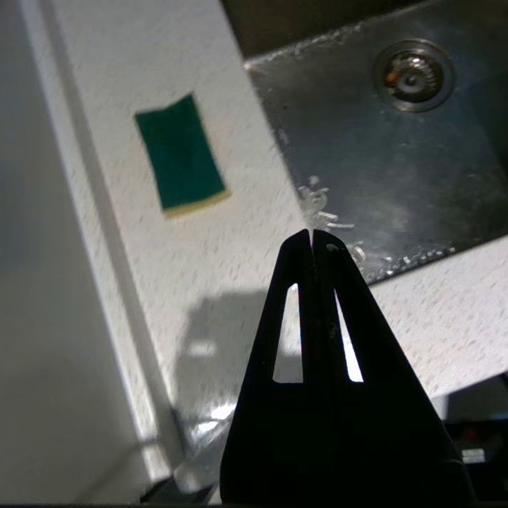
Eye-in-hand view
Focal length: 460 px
1. I need the width of the green-and-yellow sponge. No need to be exact. Spell it out.
fifty-seven millimetres
